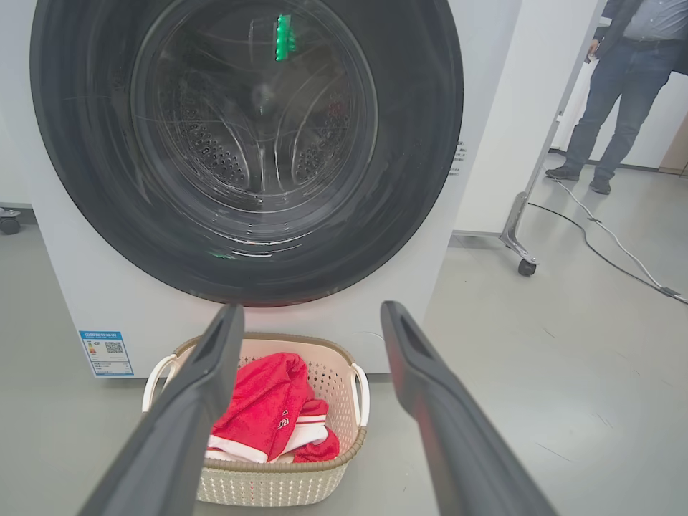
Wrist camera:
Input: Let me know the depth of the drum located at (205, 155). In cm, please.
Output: Looks like 43.2 cm.
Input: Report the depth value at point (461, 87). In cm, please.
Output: Around 38.2 cm.
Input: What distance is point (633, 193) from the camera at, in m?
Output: That's 2.034 m.
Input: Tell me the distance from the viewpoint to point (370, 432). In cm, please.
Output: 55.8 cm.
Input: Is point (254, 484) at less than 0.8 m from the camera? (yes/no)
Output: Yes
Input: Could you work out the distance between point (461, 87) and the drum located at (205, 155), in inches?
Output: roughly 11.9 in
